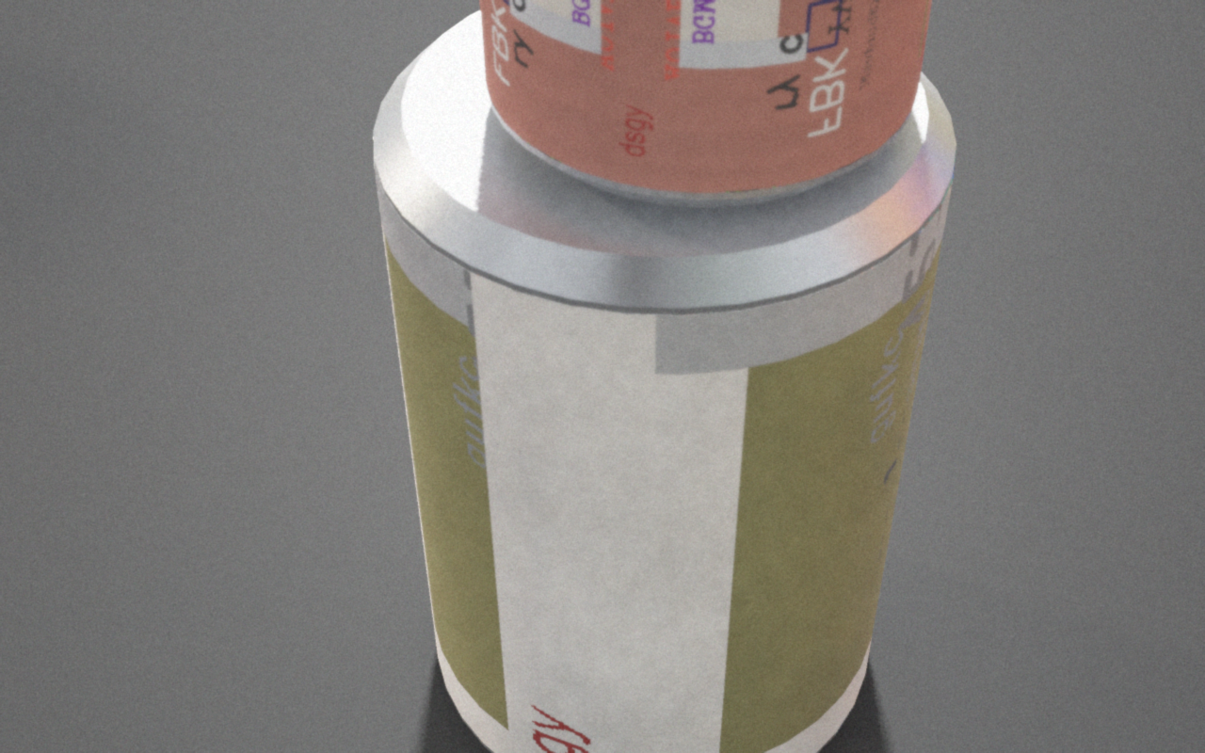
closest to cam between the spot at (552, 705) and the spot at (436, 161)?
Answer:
the spot at (436, 161)
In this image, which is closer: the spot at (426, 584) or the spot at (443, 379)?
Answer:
the spot at (443, 379)
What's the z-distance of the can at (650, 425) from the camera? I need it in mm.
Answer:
182 mm
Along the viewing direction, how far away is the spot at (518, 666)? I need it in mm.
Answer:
224 mm
